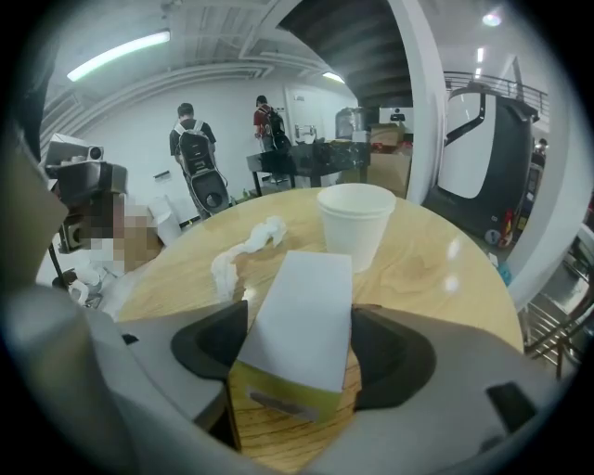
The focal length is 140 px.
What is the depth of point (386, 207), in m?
0.10
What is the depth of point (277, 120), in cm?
190.8
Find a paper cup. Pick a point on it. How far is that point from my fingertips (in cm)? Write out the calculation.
Where the fingertips would meet: at (289, 301), depth ≈ 10.7 cm
Paper cup: at (355, 222), depth ≈ 10.7 cm
Ahead = object depth - fingertip depth = 10.7 - 10.7 = 0.0 cm
Right of the fingertips ≈ 5.3 cm
Down from the fingertips ≈ -6.4 cm
Straight-line distance = sqrt(ahead^2 + right^2 + down^2) = sqrt(0.0^2 + 5.3^2 + (-6.4)^2) = 8.3 cm
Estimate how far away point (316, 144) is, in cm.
53.1
